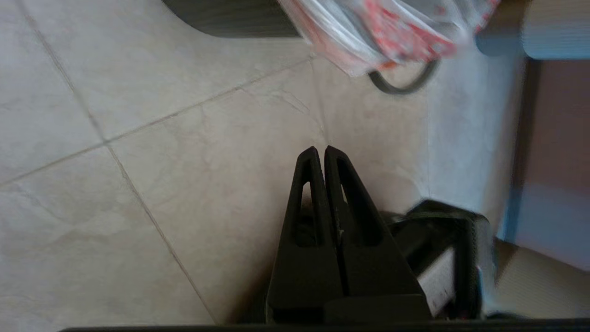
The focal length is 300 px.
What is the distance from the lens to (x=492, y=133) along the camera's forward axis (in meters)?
0.923

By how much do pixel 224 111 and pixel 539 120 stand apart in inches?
43.94

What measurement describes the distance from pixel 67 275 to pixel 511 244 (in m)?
1.510

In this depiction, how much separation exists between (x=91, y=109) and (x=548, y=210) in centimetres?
143.3

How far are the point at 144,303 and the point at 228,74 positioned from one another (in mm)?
327

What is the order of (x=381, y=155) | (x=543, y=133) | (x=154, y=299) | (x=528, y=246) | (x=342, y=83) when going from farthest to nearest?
(x=528, y=246)
(x=543, y=133)
(x=381, y=155)
(x=342, y=83)
(x=154, y=299)

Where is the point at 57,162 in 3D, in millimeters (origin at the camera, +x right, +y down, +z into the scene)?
(-249, -7, 316)

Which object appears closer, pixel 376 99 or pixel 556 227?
pixel 376 99

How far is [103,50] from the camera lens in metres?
0.312

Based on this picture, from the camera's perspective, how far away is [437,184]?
0.798m

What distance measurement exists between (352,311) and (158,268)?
1.337 ft

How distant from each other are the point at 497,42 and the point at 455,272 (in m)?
0.637

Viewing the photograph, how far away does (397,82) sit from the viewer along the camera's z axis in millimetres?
601

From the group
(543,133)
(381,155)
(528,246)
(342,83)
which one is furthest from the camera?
(528,246)

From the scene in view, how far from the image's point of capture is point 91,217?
34.6cm

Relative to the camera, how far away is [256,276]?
0.510 metres

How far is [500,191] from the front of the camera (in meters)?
1.089

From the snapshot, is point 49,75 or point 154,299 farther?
point 154,299

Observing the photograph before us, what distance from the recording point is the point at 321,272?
0.077 meters

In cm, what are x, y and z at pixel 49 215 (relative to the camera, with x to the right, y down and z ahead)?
(-26.4, 4.9, 32.4)

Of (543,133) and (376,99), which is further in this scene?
(543,133)

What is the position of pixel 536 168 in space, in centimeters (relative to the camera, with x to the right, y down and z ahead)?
(88.3, -0.4, 108.3)

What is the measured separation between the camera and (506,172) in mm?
1072
